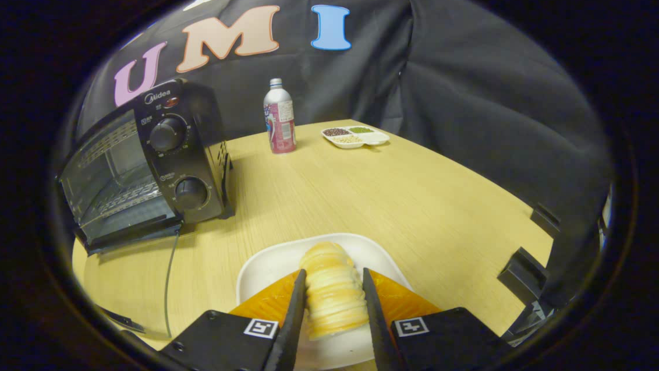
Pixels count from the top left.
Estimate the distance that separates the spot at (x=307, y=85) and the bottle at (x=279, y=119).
about 0.325 m
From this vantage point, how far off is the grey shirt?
grey shirt not visible
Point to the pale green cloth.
not in frame
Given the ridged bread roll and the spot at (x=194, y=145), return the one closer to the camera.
the ridged bread roll
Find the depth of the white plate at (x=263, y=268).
about 0.158 m
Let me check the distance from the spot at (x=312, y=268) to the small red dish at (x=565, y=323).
small red dish not visible
